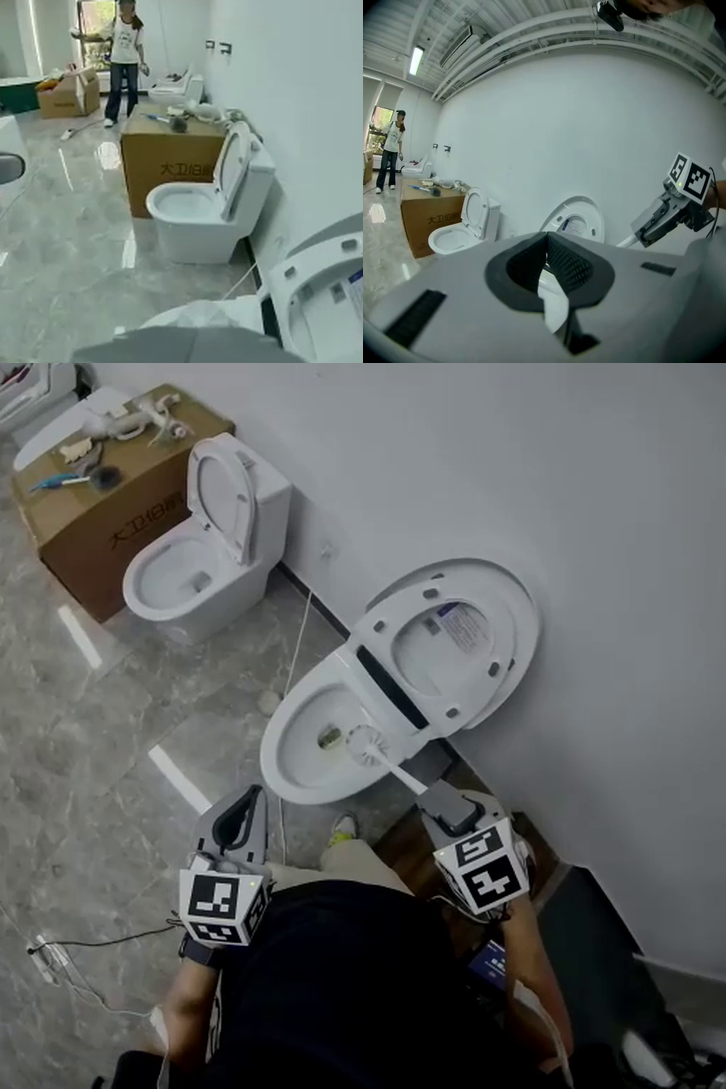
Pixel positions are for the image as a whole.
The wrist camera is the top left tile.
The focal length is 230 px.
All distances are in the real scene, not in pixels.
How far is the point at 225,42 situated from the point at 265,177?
1.964 metres

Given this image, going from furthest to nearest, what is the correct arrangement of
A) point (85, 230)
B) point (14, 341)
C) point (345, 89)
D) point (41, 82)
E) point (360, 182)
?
1. point (41, 82)
2. point (85, 230)
3. point (14, 341)
4. point (345, 89)
5. point (360, 182)

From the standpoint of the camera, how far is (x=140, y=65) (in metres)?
3.187

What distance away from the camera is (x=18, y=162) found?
0.217 metres

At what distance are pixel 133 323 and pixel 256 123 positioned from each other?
1391mm

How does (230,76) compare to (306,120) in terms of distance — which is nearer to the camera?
(306,120)

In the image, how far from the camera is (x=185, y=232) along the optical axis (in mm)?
1158

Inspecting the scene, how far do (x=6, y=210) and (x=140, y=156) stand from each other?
1.311 metres

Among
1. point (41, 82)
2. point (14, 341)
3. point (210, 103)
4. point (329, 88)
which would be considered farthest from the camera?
point (41, 82)

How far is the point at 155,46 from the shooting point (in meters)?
4.135

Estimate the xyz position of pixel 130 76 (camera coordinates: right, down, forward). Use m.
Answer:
(-0.693, -1.475, 3.197)

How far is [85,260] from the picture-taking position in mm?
1315

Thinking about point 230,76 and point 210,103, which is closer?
point 230,76

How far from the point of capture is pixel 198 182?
151.2 centimetres

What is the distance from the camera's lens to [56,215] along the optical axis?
1666mm

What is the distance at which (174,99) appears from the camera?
10.655 ft

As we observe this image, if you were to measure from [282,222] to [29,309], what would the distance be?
142.8 centimetres

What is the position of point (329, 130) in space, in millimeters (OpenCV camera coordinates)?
(504, -201, 733)

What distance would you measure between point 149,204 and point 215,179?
41.5cm

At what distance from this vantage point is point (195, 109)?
1.573 metres

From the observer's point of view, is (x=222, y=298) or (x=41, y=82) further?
(x=41, y=82)

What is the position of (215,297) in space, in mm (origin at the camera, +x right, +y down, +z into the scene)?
(190, 638, 1145)

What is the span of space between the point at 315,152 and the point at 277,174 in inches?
12.71
